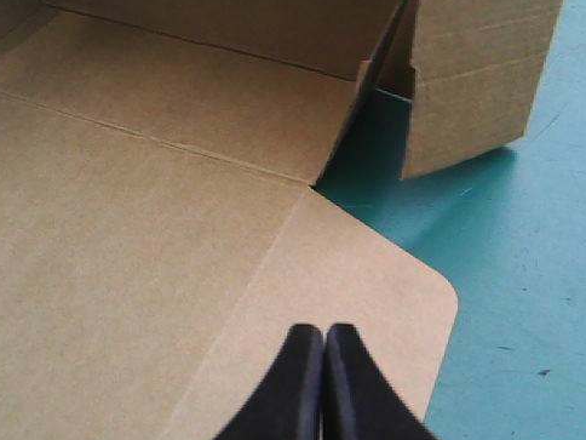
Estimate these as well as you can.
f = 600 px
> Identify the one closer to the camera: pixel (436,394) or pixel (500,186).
pixel (436,394)
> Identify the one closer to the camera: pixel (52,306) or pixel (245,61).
pixel (52,306)
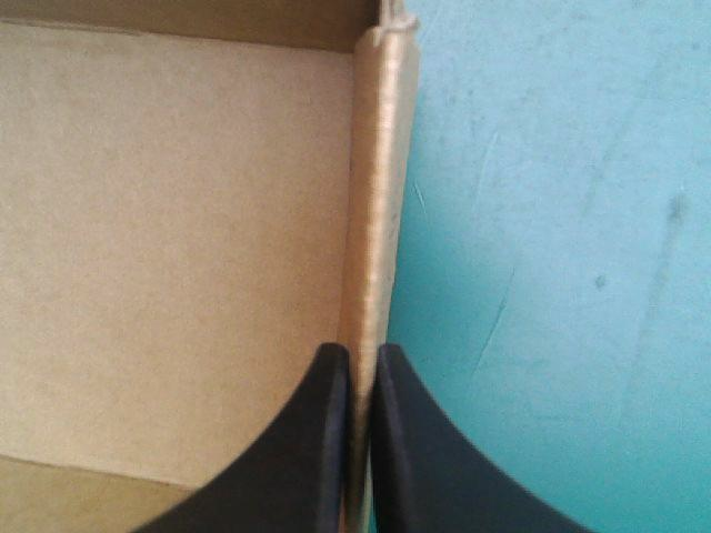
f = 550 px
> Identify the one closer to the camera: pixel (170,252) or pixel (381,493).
pixel (381,493)
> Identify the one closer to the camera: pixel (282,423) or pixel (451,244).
pixel (282,423)
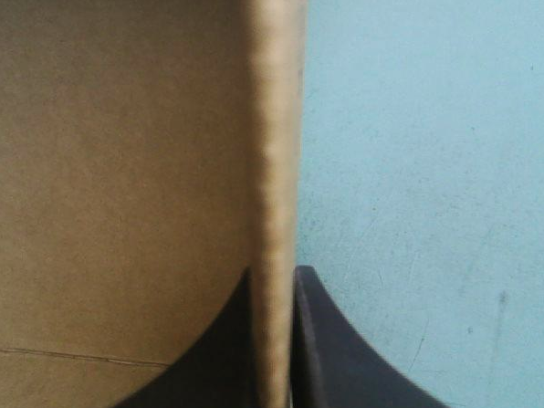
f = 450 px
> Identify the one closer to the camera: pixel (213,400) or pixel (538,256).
pixel (213,400)
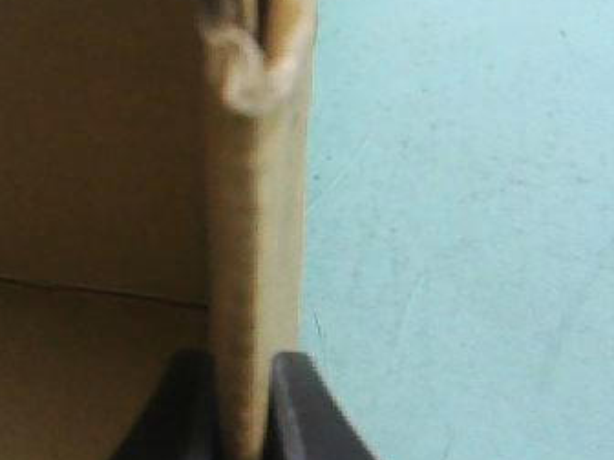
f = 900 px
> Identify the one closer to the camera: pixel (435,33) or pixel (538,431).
pixel (538,431)
